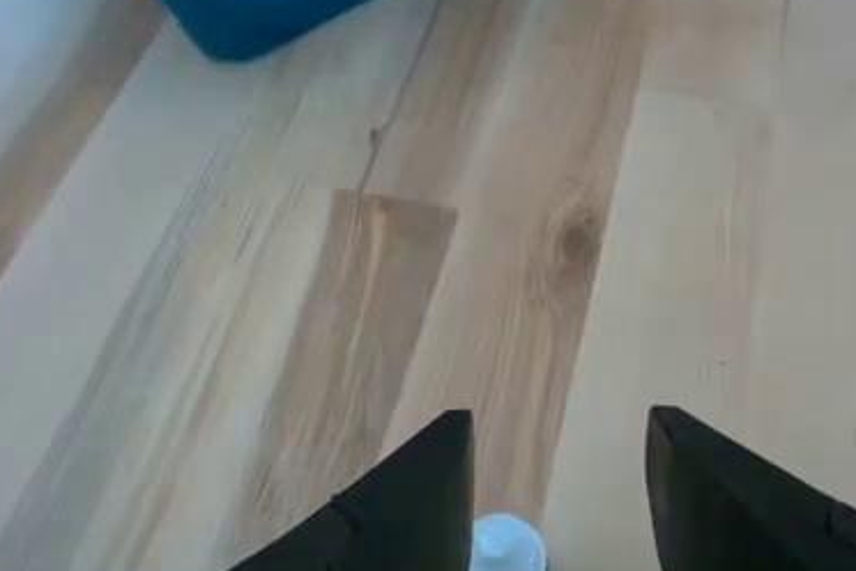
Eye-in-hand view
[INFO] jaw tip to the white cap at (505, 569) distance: 2.1 inches.
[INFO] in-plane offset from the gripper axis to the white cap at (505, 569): Left 0.3 inches, down 1.8 inches.
